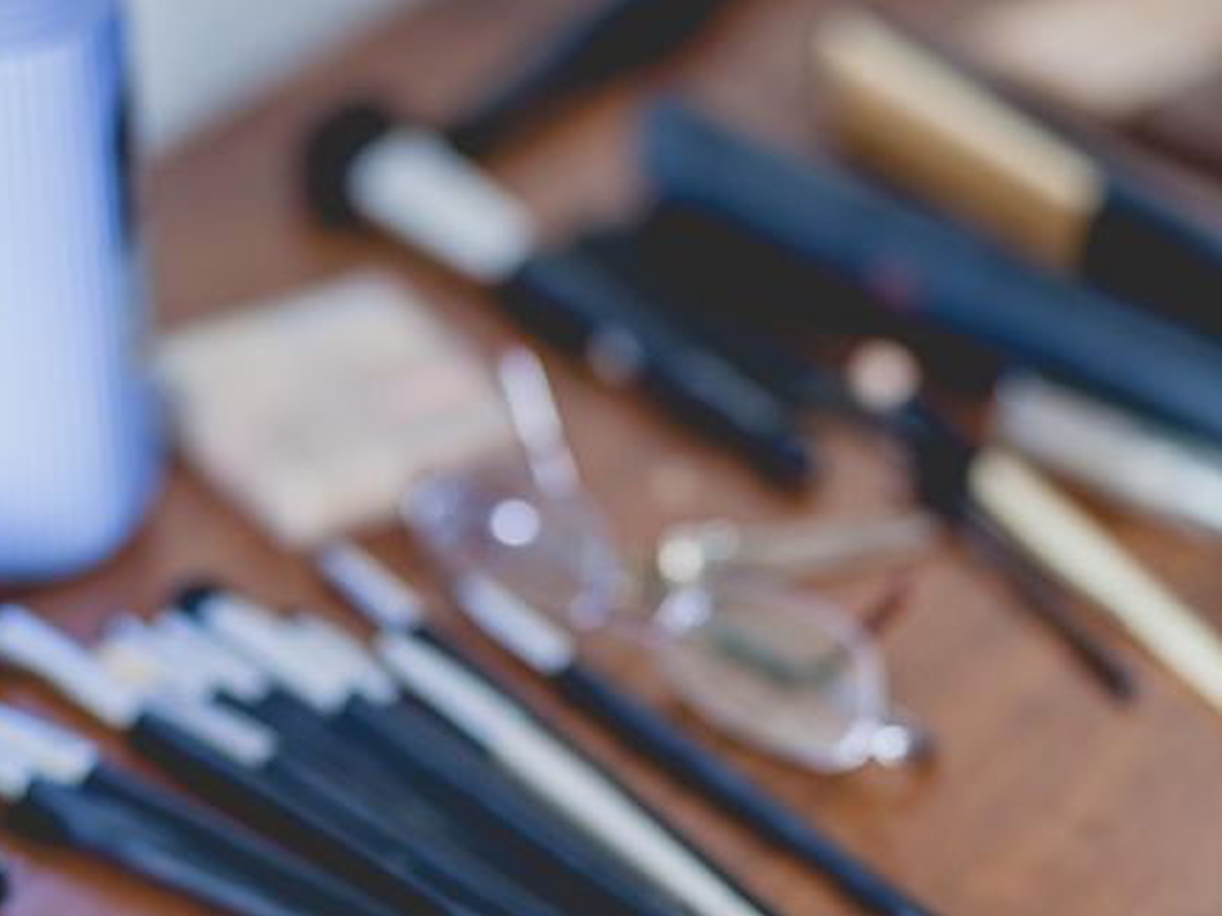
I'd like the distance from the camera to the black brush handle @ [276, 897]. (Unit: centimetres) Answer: 73 cm.
